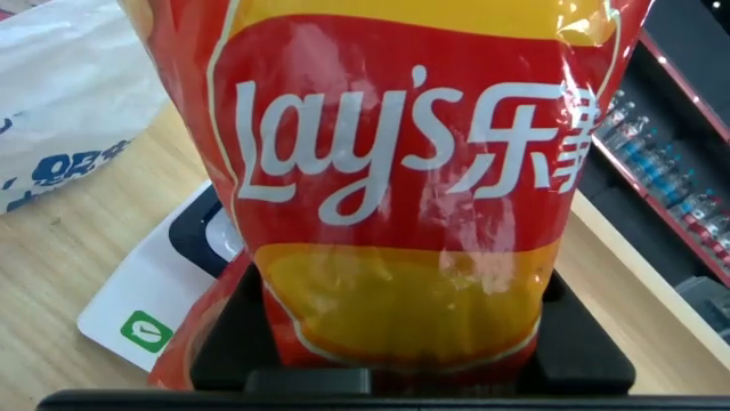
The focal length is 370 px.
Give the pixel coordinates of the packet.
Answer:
[388,195]

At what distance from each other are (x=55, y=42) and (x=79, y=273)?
103 millimetres

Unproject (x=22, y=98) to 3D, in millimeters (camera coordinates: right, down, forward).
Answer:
(-125, -39, 136)

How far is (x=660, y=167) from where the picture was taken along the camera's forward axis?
74.98 inches

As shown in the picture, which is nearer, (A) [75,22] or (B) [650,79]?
(A) [75,22]

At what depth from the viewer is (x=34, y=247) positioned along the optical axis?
0.169 metres

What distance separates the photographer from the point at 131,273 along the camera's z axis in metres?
0.141

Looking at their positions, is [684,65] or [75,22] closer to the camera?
[75,22]

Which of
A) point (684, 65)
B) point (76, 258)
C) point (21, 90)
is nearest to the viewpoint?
point (21, 90)

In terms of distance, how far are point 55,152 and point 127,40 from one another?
2.27 inches

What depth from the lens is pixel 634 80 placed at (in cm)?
190.4

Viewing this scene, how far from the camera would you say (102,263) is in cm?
18.8

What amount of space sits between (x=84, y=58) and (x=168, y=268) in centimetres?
9.2

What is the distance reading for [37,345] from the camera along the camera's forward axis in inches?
5.85

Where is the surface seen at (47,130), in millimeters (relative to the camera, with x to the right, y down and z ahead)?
(-128, -30, 150)

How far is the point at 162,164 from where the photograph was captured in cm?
25.3

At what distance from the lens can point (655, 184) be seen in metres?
1.916

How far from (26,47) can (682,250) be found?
2.479m
